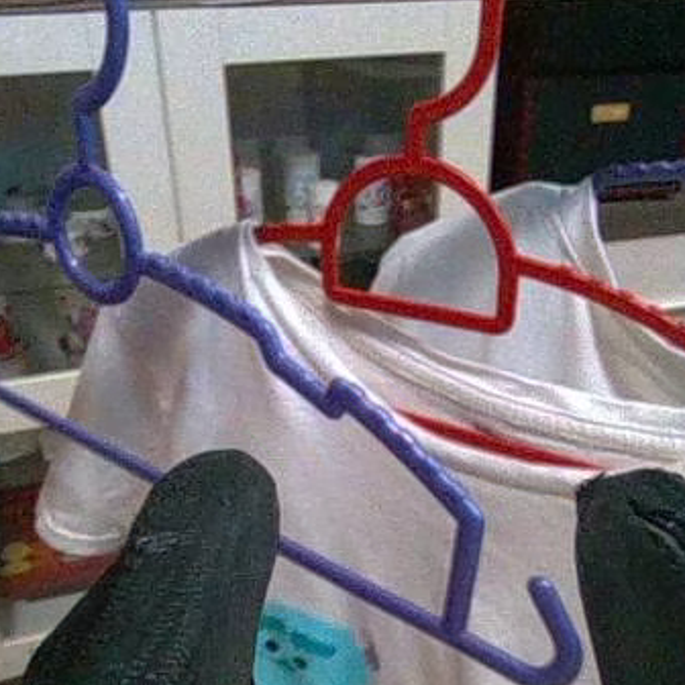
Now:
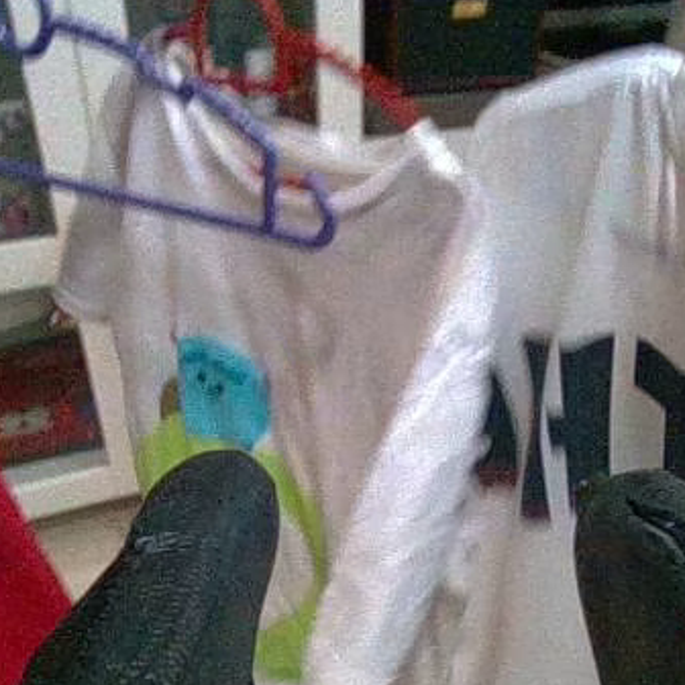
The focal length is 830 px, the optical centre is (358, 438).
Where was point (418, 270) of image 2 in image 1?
hidden
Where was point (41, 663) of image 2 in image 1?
on the gripper
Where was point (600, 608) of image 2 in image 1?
on the gripper
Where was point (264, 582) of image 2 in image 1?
on the gripper
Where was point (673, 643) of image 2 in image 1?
on the gripper
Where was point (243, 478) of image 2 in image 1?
on the gripper
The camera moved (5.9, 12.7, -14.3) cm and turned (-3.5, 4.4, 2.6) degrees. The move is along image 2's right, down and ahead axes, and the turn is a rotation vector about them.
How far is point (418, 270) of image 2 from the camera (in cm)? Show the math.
In image 1: hidden, so can't triangulate
Depth by eye ≈ 44.2 cm
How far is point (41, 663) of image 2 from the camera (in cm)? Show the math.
In image 1: it moves with the camera, so can't triangulate
Depth by eye ≈ 6.8 cm
